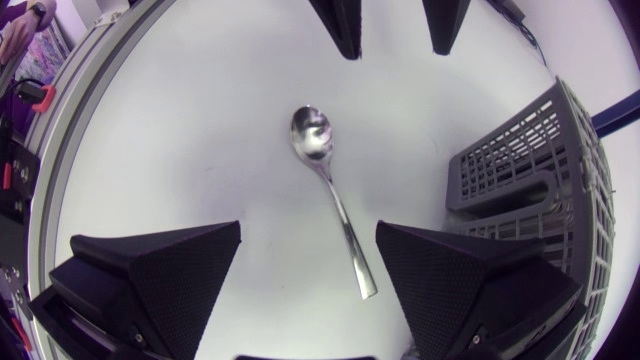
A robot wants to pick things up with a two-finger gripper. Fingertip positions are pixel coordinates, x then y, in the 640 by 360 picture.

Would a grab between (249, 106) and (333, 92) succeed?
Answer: No

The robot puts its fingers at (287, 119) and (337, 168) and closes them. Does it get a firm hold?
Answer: No

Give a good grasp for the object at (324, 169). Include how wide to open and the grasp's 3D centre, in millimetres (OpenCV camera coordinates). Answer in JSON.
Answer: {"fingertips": [[277, 152], [343, 134]], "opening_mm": 47, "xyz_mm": [0, -17, 149]}

